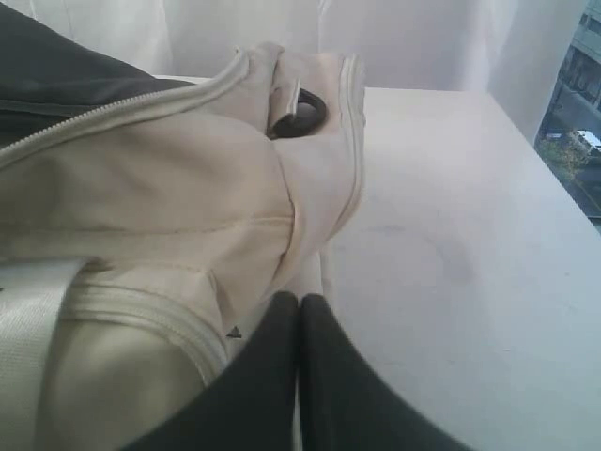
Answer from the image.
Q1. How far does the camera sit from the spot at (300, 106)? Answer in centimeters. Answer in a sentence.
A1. The spot at (300, 106) sits 26.3 cm from the camera.

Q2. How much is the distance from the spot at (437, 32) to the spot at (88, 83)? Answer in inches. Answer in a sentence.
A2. The distance of the spot at (437, 32) from the spot at (88, 83) is about 23.2 in.

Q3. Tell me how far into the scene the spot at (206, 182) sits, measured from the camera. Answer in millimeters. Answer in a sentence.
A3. The camera sees the spot at (206, 182) at a depth of 183 mm.

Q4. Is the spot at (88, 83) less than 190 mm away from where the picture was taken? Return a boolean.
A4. false

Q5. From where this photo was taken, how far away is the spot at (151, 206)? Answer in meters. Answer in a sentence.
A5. Along the camera's viewing axis, the spot at (151, 206) is 0.185 m out.

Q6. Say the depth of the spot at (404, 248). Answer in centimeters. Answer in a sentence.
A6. From where the picture was taken, the spot at (404, 248) is about 40.8 cm away.

